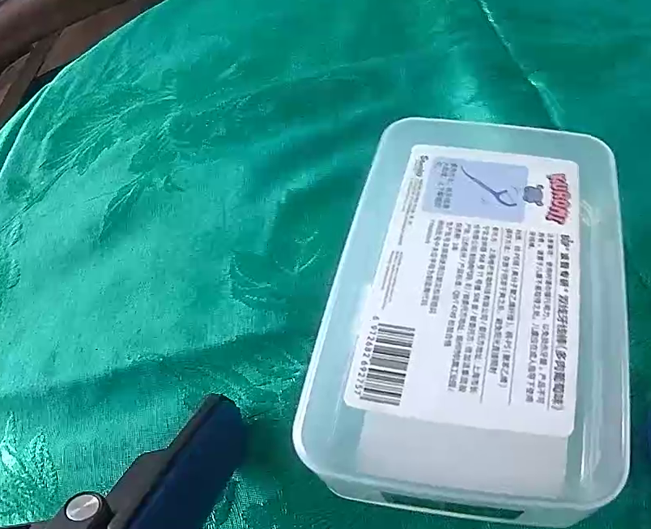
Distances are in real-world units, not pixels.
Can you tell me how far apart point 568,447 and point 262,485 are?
0.069 m

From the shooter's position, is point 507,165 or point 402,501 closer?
point 402,501

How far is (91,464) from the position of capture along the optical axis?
0.118 meters

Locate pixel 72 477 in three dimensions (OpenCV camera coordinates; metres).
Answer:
(-0.074, 0.057, 0.117)

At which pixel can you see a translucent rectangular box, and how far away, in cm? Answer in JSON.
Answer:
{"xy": [473, 316], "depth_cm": 9.0}

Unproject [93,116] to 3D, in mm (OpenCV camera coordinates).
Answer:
(-117, -70, 217)

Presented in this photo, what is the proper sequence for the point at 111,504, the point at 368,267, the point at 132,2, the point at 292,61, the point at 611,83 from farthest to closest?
the point at 132,2 → the point at 292,61 → the point at 611,83 → the point at 368,267 → the point at 111,504

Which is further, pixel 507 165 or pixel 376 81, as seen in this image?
pixel 376 81

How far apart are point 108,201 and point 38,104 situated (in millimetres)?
121

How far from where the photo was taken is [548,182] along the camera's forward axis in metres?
0.105

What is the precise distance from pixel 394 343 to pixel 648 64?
0.616ft

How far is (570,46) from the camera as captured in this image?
0.618ft

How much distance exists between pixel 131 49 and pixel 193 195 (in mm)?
147

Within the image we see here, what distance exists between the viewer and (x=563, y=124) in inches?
6.22

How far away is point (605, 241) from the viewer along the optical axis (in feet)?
0.305

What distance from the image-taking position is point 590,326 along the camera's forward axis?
83 mm

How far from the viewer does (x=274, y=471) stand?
0.359 feet

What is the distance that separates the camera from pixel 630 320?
0.111 m
